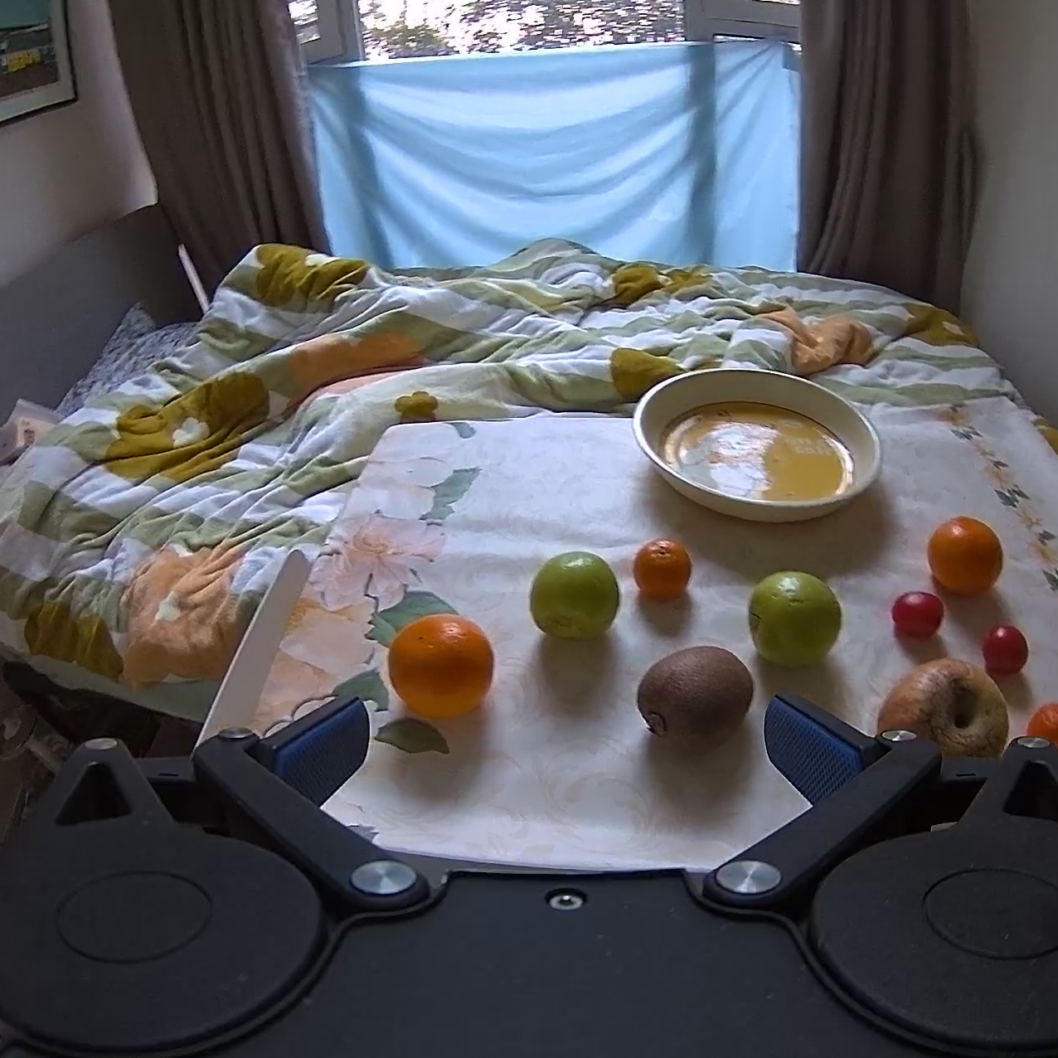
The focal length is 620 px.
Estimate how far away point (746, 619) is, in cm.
36.4
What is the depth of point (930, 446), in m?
0.483
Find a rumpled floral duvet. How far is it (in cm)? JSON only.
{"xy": [401, 370], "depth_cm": 98.1}
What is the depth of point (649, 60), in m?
1.162
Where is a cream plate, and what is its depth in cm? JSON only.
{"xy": [757, 457], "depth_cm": 47.2}
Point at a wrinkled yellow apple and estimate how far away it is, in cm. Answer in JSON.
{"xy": [943, 708], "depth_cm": 24.3}
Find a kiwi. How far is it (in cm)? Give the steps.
Pixel: (694, 699)
Edges: (652, 665), (740, 725)
Apparent span = √((740 − 652)² + (725 − 665)²) = 107 px
Actual span ≈ 5.4 cm
Distance from the camera = focal length × actual span / apparent span = 620 × 5.4 / 107 = 31.3 cm
